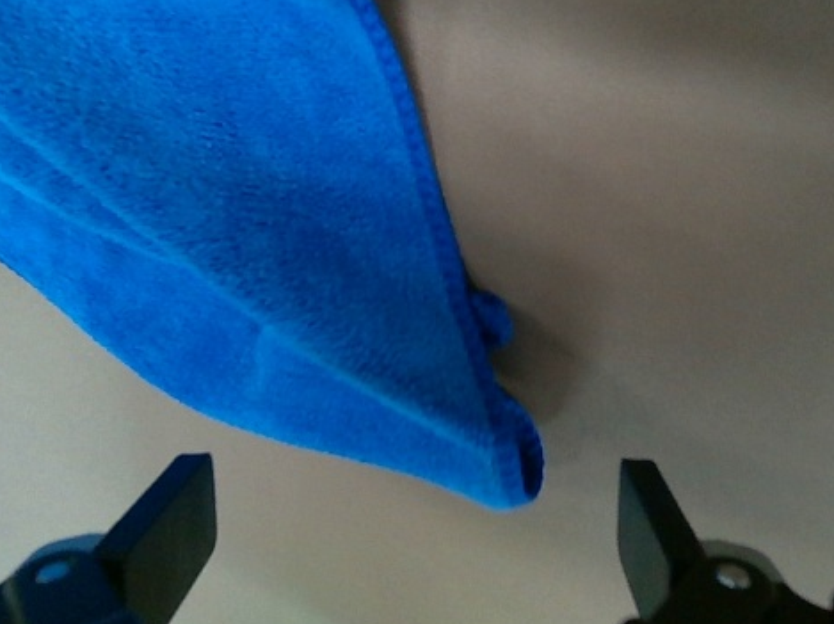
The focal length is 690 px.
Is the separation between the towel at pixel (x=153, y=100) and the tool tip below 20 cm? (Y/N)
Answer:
Y.
